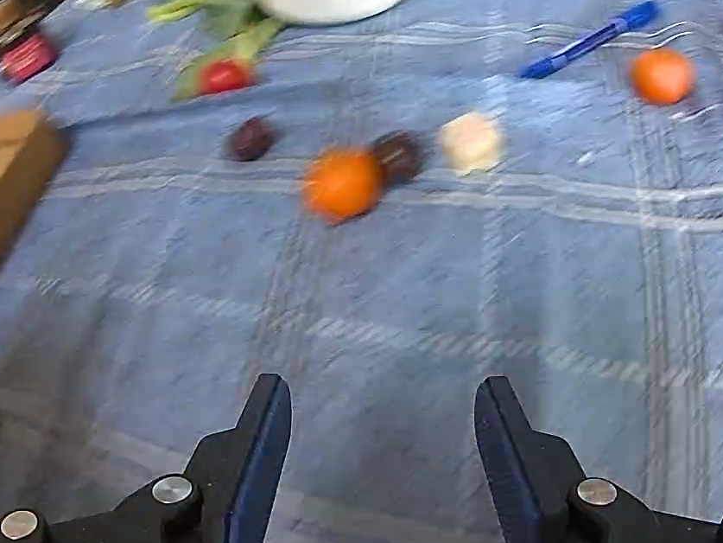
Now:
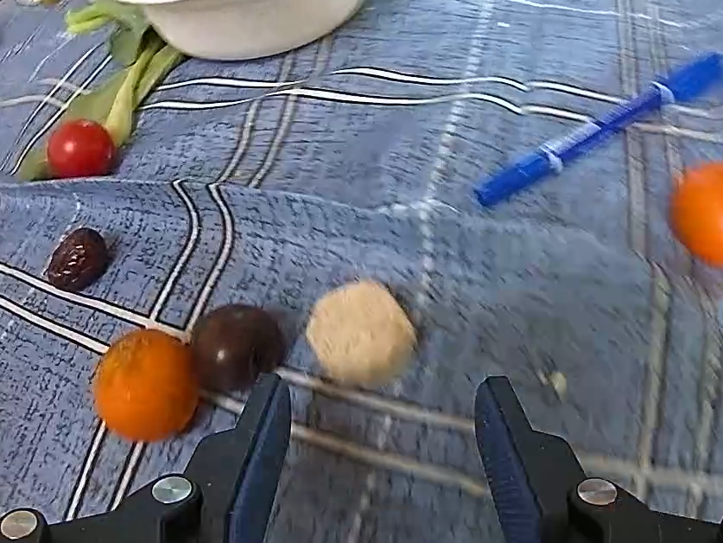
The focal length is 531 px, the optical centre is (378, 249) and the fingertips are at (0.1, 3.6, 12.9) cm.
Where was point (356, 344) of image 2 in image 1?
[474, 138]
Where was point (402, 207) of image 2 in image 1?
[481, 80]
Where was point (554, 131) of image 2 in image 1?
[557, 48]
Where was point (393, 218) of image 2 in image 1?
[477, 86]
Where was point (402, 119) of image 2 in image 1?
[460, 50]
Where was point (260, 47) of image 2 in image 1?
[348, 14]
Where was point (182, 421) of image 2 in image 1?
[366, 206]
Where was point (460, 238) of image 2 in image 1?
[519, 92]
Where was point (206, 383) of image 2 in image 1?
[383, 176]
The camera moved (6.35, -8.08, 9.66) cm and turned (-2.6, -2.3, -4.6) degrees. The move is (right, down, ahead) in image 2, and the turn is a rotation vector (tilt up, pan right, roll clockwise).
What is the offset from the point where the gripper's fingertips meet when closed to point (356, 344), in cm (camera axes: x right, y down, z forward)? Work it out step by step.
Same point in image 1: (474, 138)
Lens distortion: small
Without the rotation = (474, 138) rotated by (2.6, 2.3, 4.6) degrees = (507, 121)
Parallax in y = 121 - 344 = -223 px
Pixels from centre = 121 - 249 = -128 px
Depth = (focal length * move down - pixels from centre * move ahead) / parallax = (531 * (-8.08) - (-128) * 9.66) / (-223) = (-4290.48 - (-1236.48)) / (-223) = -3054 / (-223) = 13.7 cm
Right of the camera = (x - centre x) * depth / focal length = (356 - 378) * 13.7 / 531 = -0.6 cm
Down from the camera = (y - centre y) * depth / focal length = (344 - 249) * 13.7 / 531 = 2.5 cm
Offset = (right, down, depth) - fingertips = (-0.6, 2.5, 13.7) - (0.1, 3.6, 12.9) = (-0.7, -1.1, 0.8) cm
Between the fingers? maybe
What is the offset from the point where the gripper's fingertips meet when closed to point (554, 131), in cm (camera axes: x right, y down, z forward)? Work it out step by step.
Same point in image 1: (557, 48)
Lens distortion: too large to triangulate
Estimated depth: about 18.5 cm
Right of the camera: about 6.5 cm
Down from the camera: about -4.3 cm
Offset = (right, down, depth) - fingertips = (6.5, -4.3, 18.5) - (0.1, 3.6, 12.9) = (6.4, -7.9, 5.6) cm
Between the fingers? no
